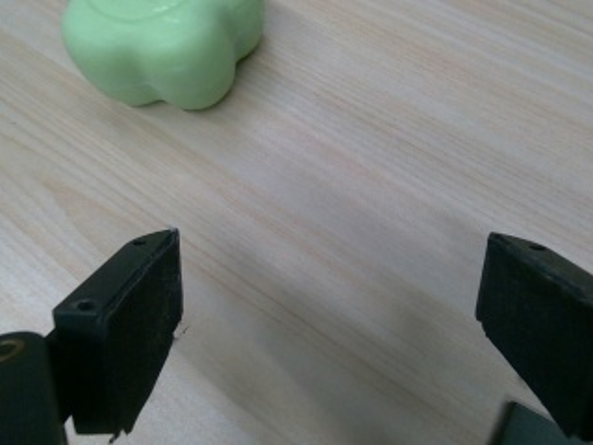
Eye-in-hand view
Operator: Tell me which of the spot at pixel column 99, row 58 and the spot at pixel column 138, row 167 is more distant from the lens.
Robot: the spot at pixel column 138, row 167
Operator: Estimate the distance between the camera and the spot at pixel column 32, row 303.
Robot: 13.3 cm
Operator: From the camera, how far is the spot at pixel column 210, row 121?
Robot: 14.6 cm
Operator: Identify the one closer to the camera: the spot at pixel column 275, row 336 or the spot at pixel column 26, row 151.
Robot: the spot at pixel column 275, row 336
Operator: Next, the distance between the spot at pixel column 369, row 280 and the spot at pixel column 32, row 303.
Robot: 11.2 cm
